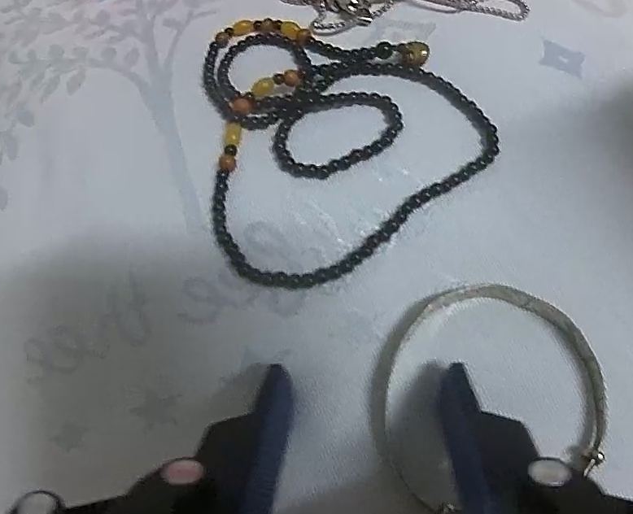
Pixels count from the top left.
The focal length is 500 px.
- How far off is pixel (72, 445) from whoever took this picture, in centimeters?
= 12.0
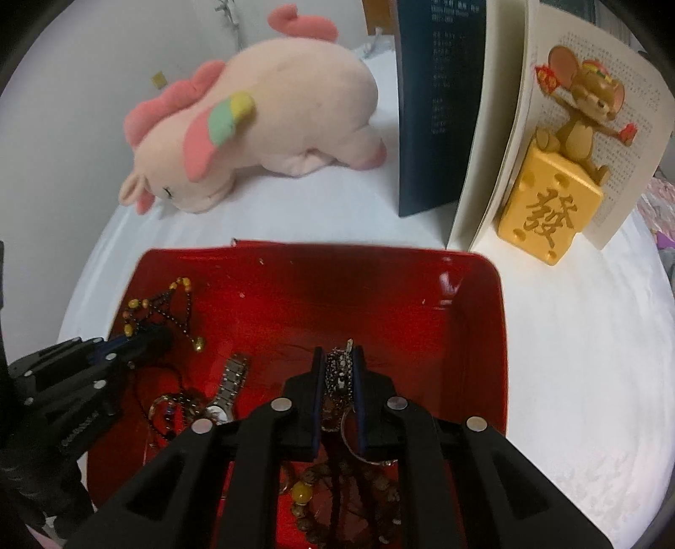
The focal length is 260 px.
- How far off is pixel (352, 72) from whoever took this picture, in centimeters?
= 16.9
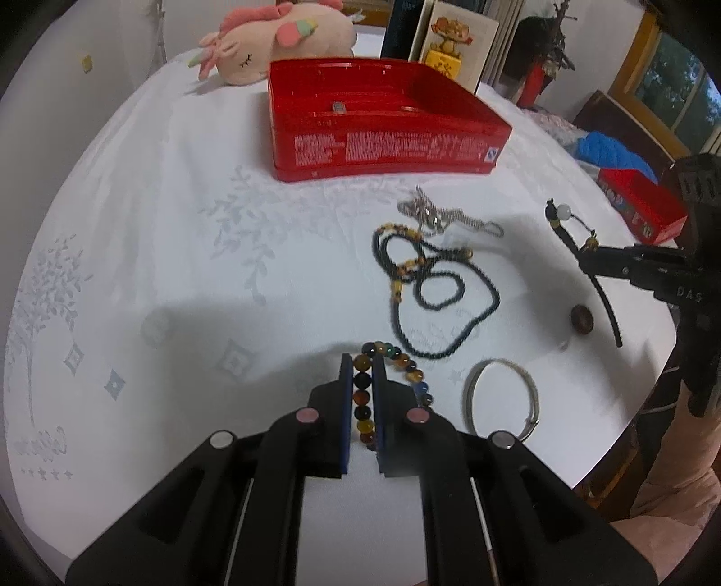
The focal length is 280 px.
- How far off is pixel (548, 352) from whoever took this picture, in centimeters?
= 18.0
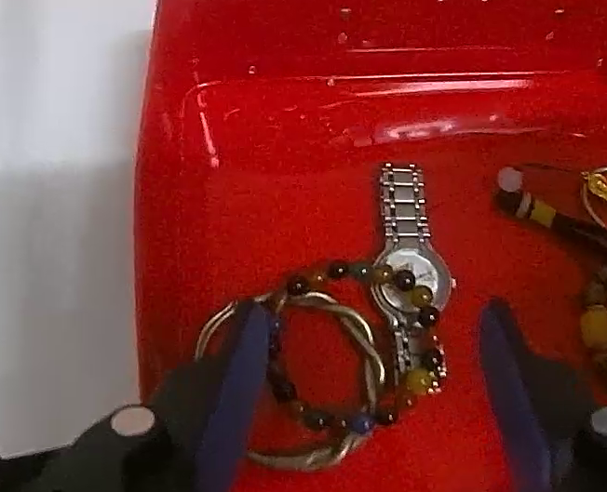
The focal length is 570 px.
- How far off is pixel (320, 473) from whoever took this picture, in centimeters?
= 18.3
